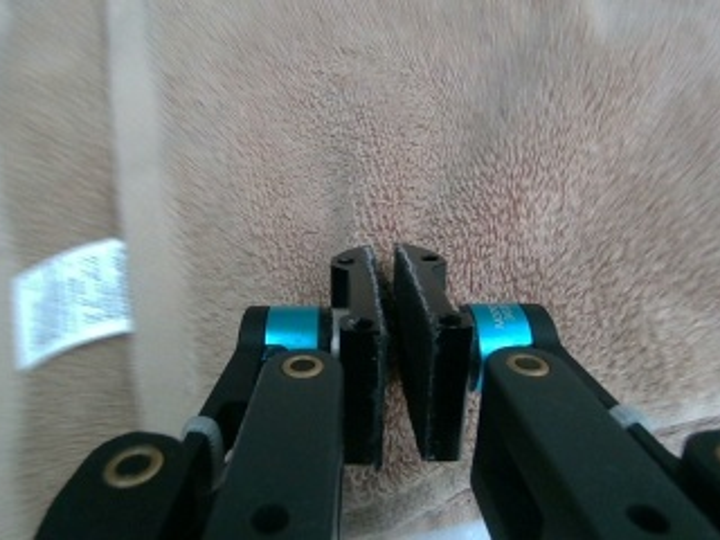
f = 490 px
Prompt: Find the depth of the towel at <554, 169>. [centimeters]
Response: about 16.5 centimeters

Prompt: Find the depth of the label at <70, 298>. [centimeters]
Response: about 15.0 centimeters

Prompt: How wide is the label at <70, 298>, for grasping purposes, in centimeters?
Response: about 3.4 centimeters

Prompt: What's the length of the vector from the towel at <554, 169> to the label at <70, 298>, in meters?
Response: about 0.162 meters

